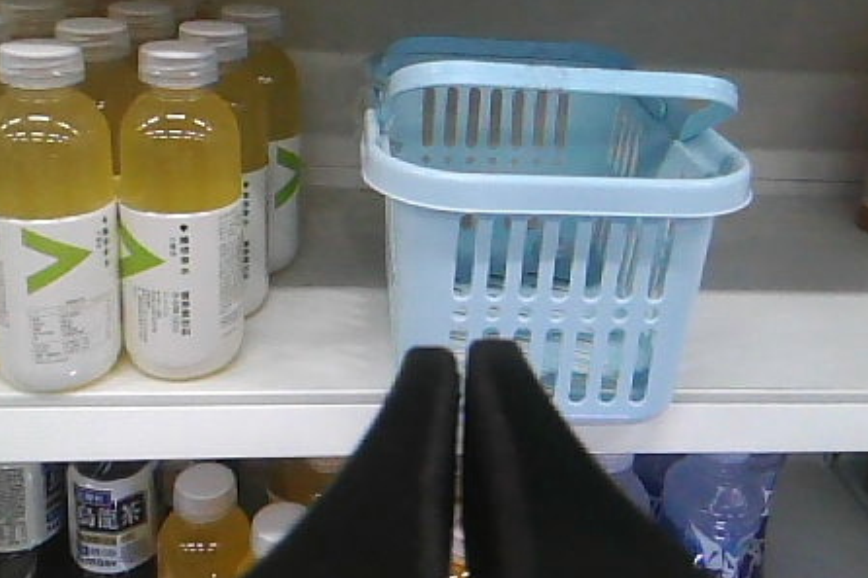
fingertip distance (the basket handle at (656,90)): 36.4 centimeters.
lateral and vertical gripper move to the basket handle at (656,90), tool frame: Right 10.3 centimeters and down 6.4 centimeters.
